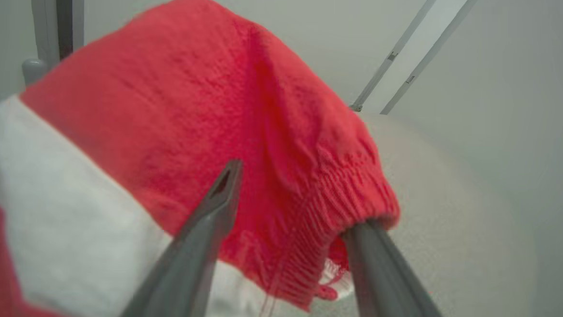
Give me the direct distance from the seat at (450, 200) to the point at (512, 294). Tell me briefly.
roughly 17.1 cm
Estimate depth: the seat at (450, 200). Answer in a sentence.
I'd estimate 44.4 cm.
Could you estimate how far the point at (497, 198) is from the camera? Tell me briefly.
About 58.9 cm from the camera.
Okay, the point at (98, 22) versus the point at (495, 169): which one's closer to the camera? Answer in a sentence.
That's the point at (98, 22).
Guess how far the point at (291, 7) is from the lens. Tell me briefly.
Depth: 64.8 cm.
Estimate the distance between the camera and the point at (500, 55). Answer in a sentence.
That's 67.6 cm.
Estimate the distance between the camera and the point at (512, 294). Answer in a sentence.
Its depth is about 32.8 cm.
